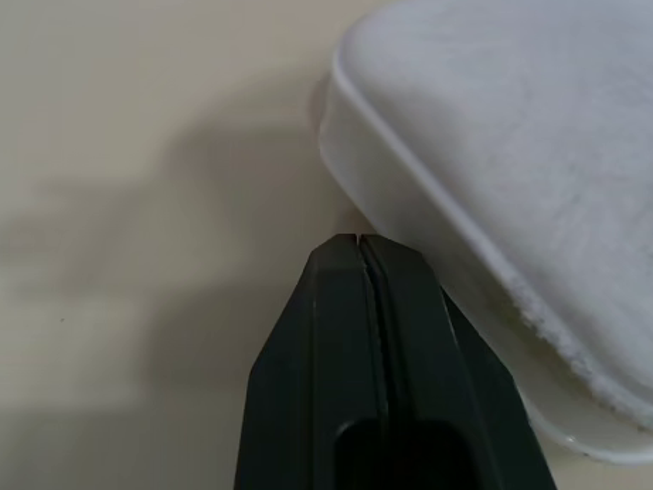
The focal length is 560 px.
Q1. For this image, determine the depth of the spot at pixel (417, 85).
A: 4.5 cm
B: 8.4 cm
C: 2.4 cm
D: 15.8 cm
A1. B: 8.4 cm

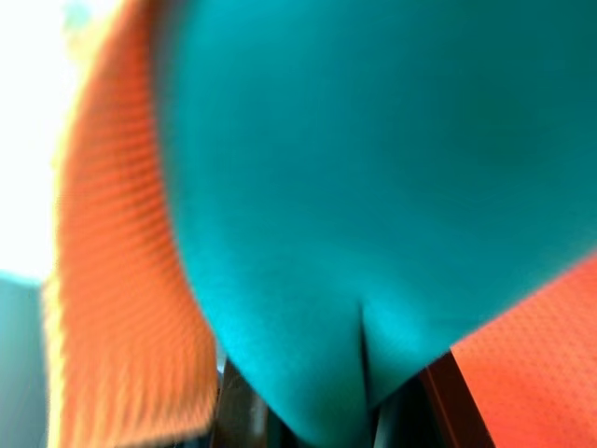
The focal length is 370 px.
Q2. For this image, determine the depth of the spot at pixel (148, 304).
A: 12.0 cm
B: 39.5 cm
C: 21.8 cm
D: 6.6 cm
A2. D: 6.6 cm

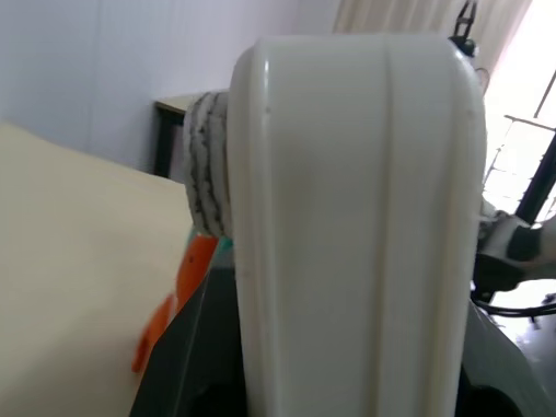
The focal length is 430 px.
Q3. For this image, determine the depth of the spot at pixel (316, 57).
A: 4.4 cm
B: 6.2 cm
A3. B: 6.2 cm

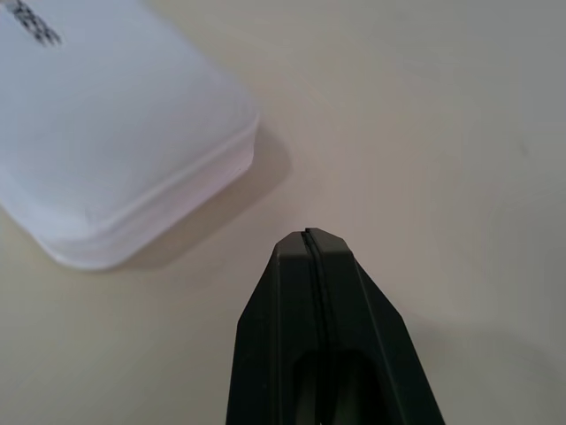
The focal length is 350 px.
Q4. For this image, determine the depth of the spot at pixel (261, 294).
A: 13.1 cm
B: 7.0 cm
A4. B: 7.0 cm

